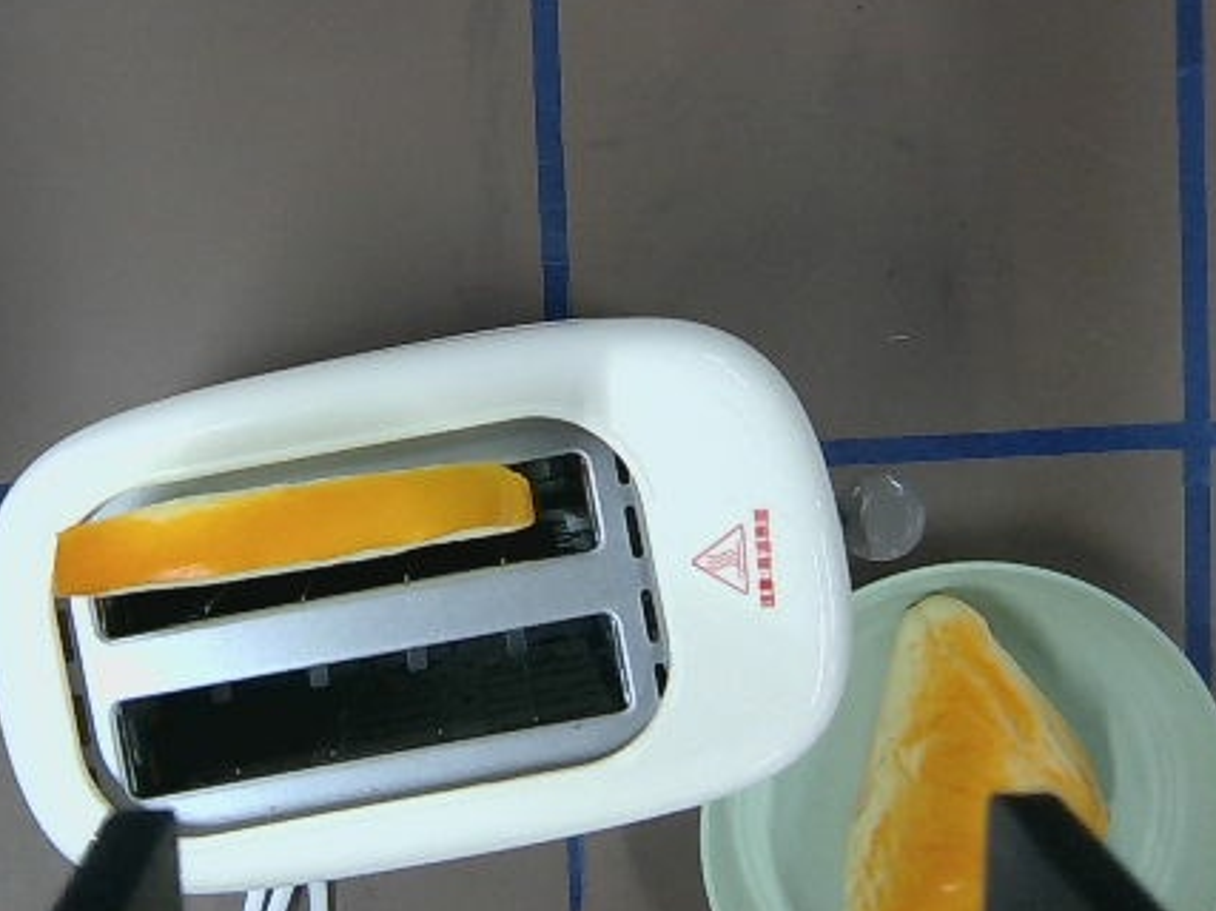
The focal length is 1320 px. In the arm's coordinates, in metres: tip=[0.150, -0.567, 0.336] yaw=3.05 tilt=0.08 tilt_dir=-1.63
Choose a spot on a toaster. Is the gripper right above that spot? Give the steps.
Toaster: pixel (414, 607)
Where the gripper would land: (529, 573)
Gap right in the picture: about -0.029 m
Gap up in the picture: about -0.008 m
Picture right, in the arm's axes = (cos(yaw), sin(yaw)) = (cos(3.05), sin(3.05)) = (-0.996, 0.091)
Picture up, in the arm's axes = (-sin(yaw), cos(yaw)) = (-0.091, -0.996)
Move = gap right * picture right + gap up * picture up = -0.029 * (-0.996, 0.091) + (-0.008) * (-0.091, -0.996) = (0.030, 0.005) m
Goal = tip + move = (0.150, -0.567) + (0.030, 0.005) = (0.180, -0.562) m
Distance to move = sqrt(0.030^2 + 0.005^2) = 0.030 m
Lined up (within 0.02 m)? 0.030 >= 0.02, so no
